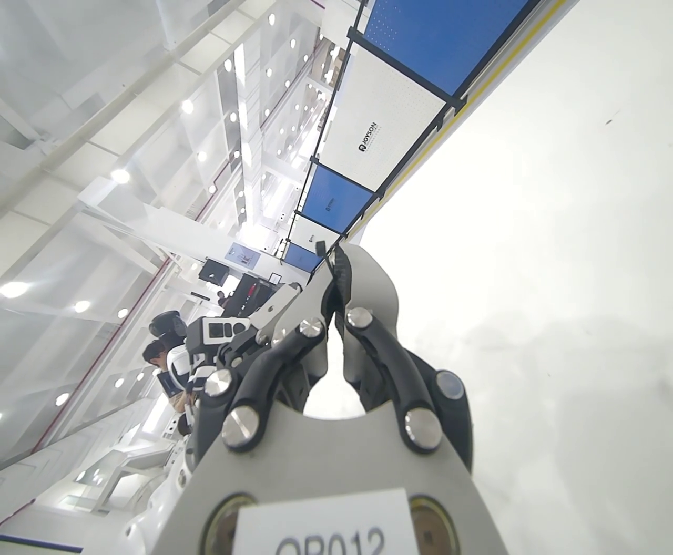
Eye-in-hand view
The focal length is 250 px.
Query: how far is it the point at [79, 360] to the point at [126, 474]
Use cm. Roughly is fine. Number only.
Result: 289
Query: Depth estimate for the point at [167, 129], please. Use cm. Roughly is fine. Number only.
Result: 531
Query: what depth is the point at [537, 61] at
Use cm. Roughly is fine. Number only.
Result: 28
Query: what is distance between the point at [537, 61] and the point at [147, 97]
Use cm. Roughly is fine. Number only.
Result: 690
